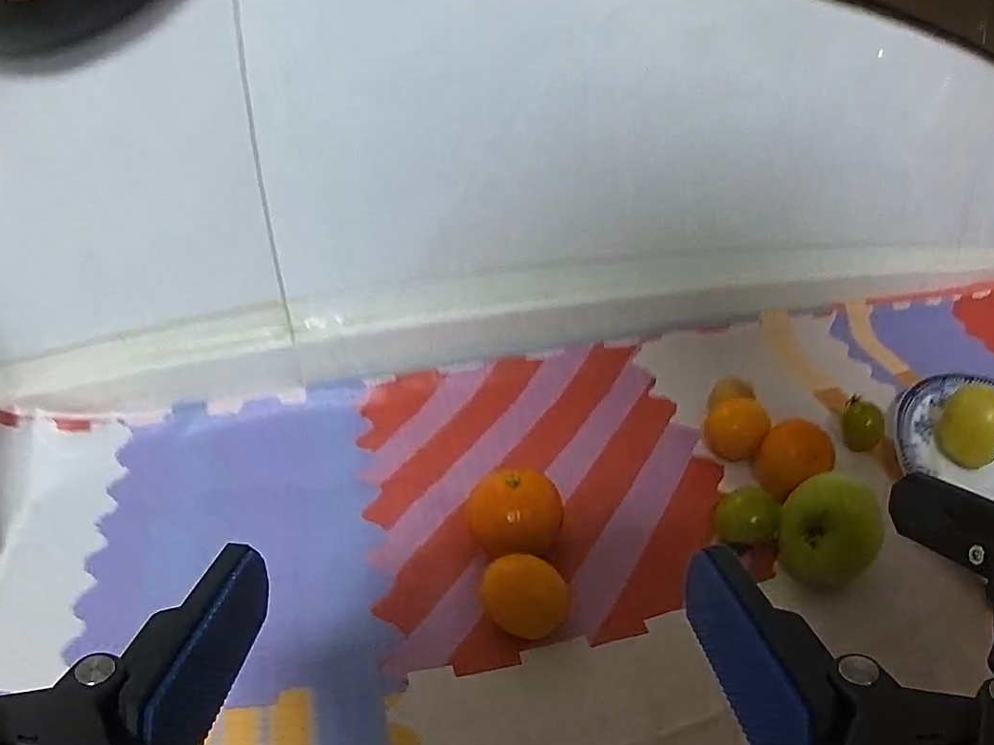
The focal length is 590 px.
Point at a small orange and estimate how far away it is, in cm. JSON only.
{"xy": [511, 507], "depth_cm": 23.2}
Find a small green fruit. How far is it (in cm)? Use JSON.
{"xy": [749, 516], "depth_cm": 23.0}
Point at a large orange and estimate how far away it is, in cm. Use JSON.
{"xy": [738, 426], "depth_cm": 27.5}
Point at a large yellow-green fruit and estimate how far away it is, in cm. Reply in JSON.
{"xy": [976, 412], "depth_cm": 24.4}
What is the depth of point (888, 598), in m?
0.204
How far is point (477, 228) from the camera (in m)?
0.323
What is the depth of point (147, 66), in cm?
22.8
